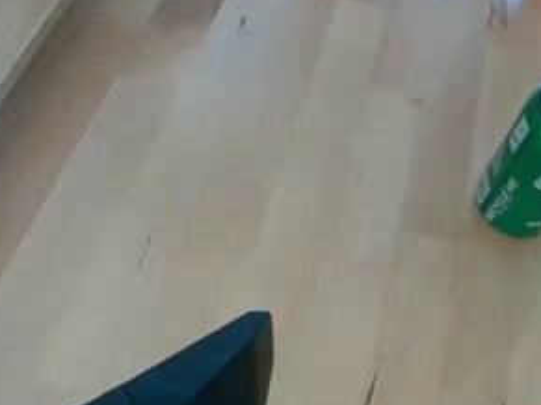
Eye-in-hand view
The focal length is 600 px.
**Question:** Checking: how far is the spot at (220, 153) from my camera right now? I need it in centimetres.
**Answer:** 45.9 cm

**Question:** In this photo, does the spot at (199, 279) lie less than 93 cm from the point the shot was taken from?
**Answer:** Yes

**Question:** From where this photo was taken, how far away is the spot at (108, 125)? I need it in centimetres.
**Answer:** 46.6 cm

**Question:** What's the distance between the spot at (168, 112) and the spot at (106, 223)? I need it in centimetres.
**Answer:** 10.2 cm

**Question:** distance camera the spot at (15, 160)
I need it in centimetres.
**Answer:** 44.5 cm

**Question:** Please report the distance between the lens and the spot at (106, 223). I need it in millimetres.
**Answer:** 423 mm

